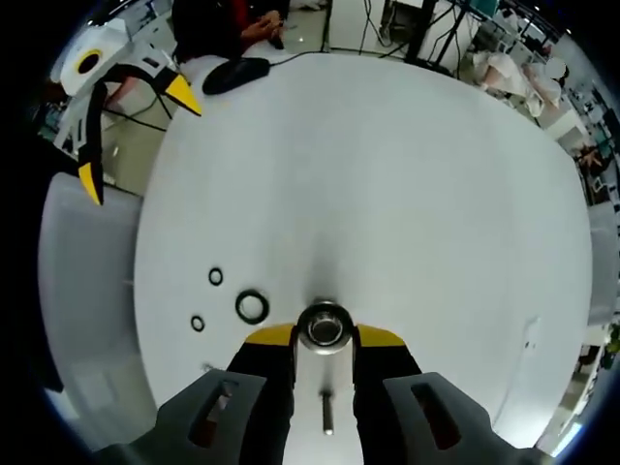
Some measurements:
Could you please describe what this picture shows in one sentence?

A wide-angle view shows a gripper with yellow-tipped black fingers holding a round metal part over a white table, with a few dark rings lying nearby and a cluttered room in the background.

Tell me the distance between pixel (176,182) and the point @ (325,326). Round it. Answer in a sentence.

The Euclidean distance from pixel (176,182) to the point @ (325,326) measures 23 centimetres.

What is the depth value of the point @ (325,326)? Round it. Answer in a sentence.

From the lens, the point @ (325,326) is about 12 centimetres away.

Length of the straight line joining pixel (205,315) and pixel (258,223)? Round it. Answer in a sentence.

Measured in 3D, the distance from pixel (205,315) to pixel (258,223) is 11 centimetres.

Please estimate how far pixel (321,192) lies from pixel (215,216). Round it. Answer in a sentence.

A straight line from pixel (321,192) to pixel (215,216) would be 11 centimetres long.

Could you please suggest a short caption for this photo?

Gripper holding a round metal part

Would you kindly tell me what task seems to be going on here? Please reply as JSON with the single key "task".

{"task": "picking up or placing a small round metal part on a white table"}

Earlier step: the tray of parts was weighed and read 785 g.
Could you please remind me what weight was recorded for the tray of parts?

785 g

